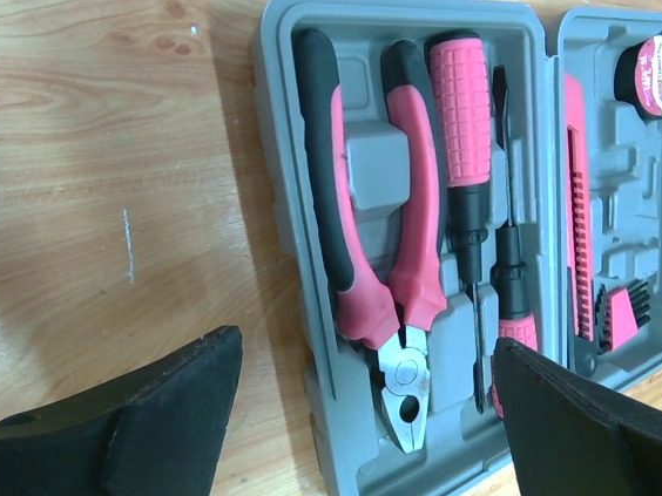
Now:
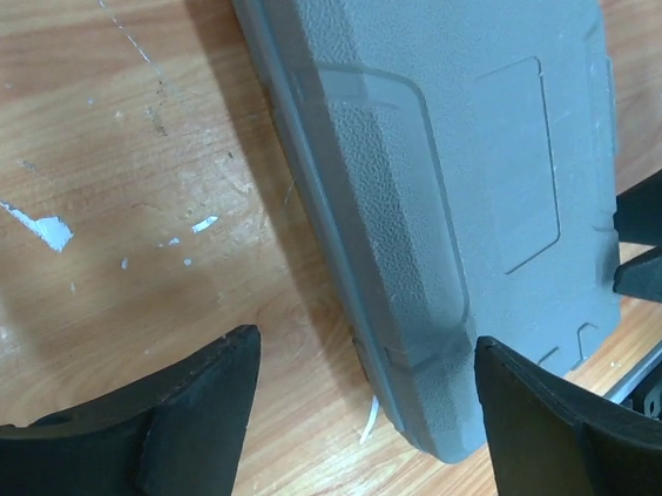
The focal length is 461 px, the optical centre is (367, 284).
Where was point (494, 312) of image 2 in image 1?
moved
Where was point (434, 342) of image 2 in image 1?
moved
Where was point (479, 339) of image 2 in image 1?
on the gripper
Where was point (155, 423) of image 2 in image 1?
on the gripper
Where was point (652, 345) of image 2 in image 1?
out of view
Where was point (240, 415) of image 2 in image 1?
on the gripper
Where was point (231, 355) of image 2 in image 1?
on the gripper
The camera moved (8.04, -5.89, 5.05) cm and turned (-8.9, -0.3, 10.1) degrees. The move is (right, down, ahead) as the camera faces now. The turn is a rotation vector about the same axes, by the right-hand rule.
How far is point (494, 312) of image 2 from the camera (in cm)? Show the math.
In image 1: it moved, so can't triangulate
Estimated depth ~ 15.7 cm
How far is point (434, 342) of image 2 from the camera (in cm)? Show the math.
In image 1: it moved, so can't triangulate
Estimated depth ~ 14.6 cm
